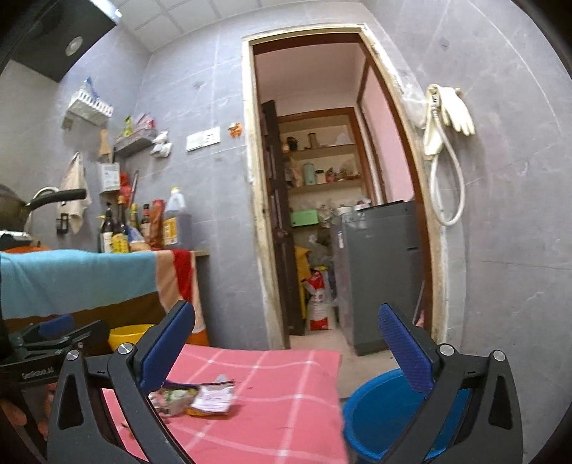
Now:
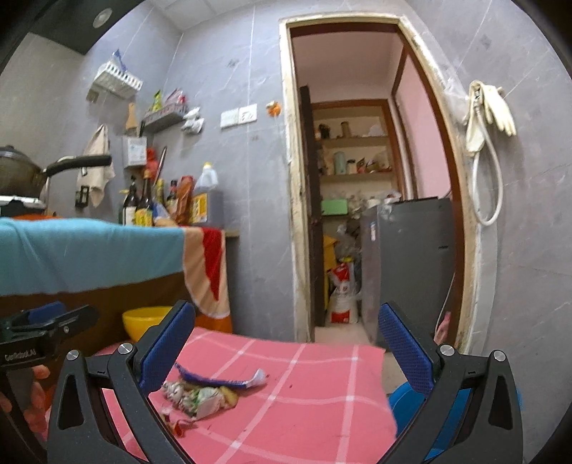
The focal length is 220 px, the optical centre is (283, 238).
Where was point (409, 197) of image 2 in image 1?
[379, 202]
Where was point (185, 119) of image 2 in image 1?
[154, 143]
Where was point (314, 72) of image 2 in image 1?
[279, 86]
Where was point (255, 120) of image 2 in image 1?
[218, 142]
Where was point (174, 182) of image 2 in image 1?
[146, 206]
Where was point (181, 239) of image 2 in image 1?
[153, 262]
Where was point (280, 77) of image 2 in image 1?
[241, 98]
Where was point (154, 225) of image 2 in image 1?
[130, 249]
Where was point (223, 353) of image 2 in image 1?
[195, 362]
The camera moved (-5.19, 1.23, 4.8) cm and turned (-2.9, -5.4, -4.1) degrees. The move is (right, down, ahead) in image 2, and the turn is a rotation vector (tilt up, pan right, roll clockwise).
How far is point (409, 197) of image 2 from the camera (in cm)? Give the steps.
Match in image 1: (379, 202)
Lens distortion: too large to triangulate
Depth by eye: about 171.6 cm
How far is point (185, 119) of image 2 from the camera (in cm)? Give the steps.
Match in image 1: (154, 143)
Lens distortion: too large to triangulate
Depth by eye: about 85.8 cm
